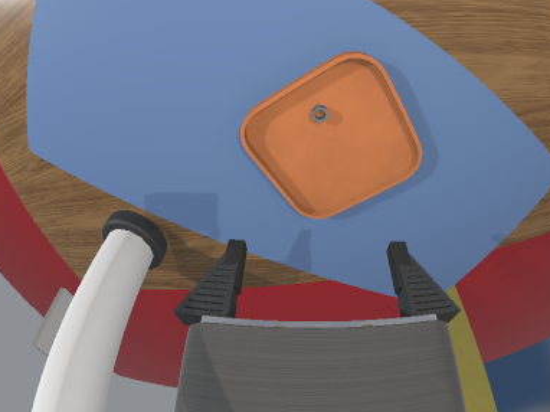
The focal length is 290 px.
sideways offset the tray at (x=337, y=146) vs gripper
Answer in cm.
right: 2.2 cm
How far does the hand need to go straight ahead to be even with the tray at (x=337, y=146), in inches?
about 4.9 in
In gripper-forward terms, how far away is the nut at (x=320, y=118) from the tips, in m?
about 0.124 m
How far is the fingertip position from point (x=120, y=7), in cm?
about 24.8 cm
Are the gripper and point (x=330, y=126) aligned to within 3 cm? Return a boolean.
true
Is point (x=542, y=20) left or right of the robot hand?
right
